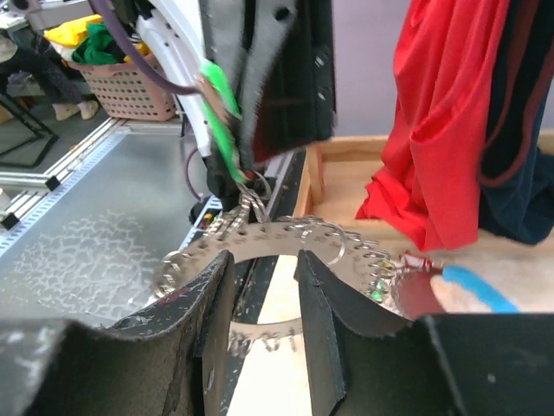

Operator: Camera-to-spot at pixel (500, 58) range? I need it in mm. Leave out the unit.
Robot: 288
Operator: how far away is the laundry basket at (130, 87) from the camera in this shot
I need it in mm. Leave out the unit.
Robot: 850
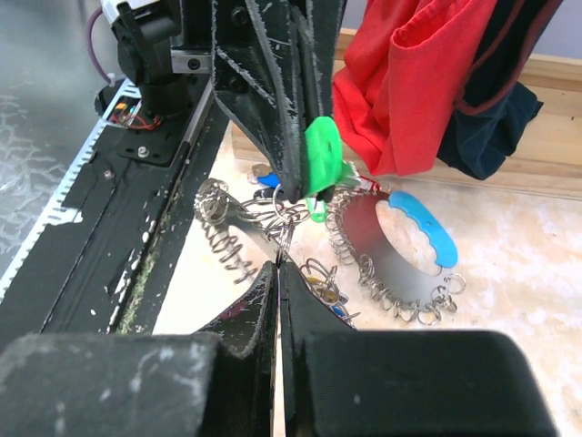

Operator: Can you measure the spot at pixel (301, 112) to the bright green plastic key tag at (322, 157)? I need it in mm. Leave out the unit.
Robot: 22
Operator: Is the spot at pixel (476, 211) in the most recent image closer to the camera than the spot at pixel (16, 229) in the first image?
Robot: Yes
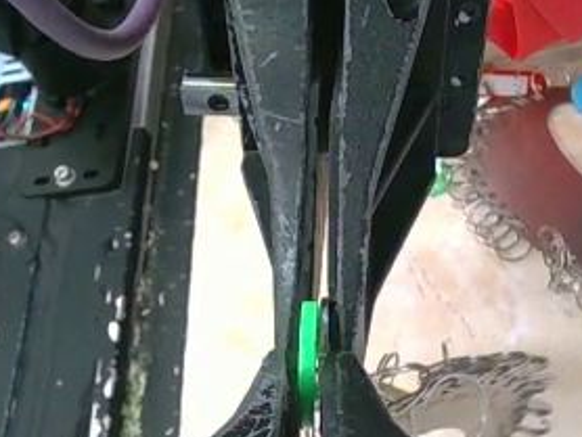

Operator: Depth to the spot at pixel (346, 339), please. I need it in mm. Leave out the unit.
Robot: 161
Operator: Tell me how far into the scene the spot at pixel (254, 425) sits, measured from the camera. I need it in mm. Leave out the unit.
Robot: 111
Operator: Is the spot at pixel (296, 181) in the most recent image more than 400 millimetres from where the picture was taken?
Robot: No
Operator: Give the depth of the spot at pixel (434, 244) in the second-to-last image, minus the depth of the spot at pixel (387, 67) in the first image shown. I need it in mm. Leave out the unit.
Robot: -240
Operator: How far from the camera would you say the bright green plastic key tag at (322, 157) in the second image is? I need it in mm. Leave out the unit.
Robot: 116
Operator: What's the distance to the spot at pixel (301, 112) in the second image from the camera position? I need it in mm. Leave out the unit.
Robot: 126
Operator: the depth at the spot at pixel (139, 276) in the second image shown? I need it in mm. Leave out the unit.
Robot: 397
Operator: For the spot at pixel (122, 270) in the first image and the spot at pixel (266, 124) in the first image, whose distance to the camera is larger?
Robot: spot at pixel (122, 270) in the first image
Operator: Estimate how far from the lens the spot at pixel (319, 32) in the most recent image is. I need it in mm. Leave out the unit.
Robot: 171
